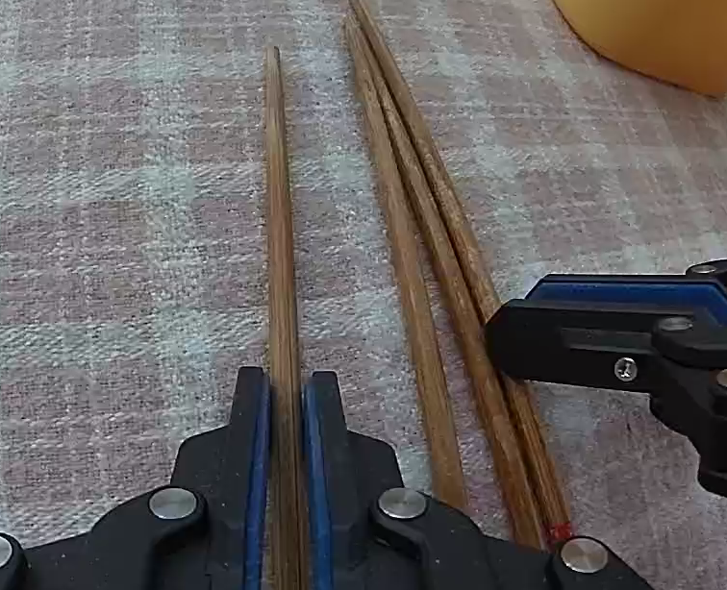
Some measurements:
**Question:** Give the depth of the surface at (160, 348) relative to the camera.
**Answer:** ~4.9 in.

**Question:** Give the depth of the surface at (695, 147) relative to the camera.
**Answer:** ~8.7 in.

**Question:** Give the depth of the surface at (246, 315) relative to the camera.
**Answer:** ~5.3 in.

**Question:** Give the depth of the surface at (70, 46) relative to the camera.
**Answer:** ~5.7 in.

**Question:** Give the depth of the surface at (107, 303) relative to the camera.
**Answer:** ~4.9 in.

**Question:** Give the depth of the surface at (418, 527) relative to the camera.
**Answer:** ~3.1 in.

